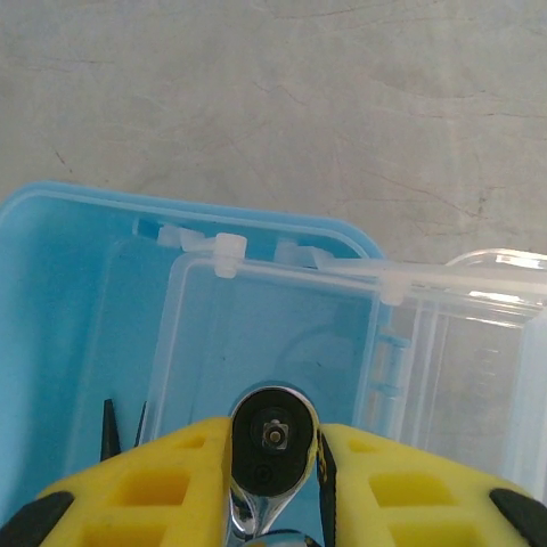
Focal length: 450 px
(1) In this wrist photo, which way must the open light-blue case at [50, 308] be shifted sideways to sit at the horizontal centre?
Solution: right
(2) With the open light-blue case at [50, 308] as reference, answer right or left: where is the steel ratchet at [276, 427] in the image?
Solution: right
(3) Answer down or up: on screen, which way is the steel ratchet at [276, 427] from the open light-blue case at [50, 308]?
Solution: down
